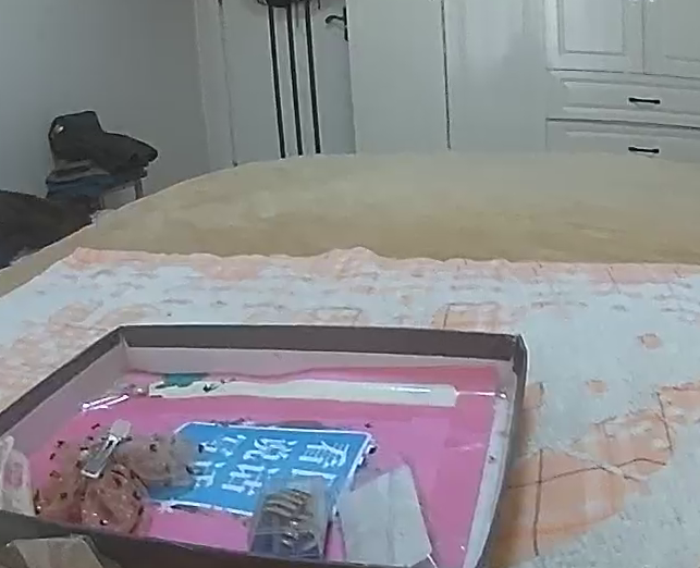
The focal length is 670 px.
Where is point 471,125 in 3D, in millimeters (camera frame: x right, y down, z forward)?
(485, -673, 2711)

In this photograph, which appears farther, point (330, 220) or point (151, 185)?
point (151, 185)

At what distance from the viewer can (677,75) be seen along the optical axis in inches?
94.23

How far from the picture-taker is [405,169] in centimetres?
145.5

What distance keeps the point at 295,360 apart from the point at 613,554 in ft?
0.869

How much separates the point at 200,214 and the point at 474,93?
184.5 cm

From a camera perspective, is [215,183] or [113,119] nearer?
[215,183]

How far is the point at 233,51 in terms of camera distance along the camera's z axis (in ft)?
11.282

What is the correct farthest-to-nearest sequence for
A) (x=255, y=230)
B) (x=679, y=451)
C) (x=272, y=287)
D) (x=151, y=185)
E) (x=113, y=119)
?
1. (x=151, y=185)
2. (x=113, y=119)
3. (x=255, y=230)
4. (x=272, y=287)
5. (x=679, y=451)

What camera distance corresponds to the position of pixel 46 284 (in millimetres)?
798

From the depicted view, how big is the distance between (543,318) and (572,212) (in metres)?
0.490

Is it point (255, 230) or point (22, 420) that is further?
point (255, 230)

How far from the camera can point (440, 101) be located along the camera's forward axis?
2719 millimetres

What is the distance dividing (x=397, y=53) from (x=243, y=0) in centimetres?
114.0

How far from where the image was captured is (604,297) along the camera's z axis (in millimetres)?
560

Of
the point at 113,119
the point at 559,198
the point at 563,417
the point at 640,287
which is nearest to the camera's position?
the point at 563,417

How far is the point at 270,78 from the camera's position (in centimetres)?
343.8

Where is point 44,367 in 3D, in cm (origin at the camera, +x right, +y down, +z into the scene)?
(-26.6, 5.9, 53.6)

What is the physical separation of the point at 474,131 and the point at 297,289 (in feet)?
7.337

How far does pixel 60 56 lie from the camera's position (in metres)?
2.456

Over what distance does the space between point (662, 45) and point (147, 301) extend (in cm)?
244.2

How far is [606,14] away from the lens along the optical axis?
241.3 cm

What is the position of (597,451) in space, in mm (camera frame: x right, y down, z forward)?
(133, 87, 334)
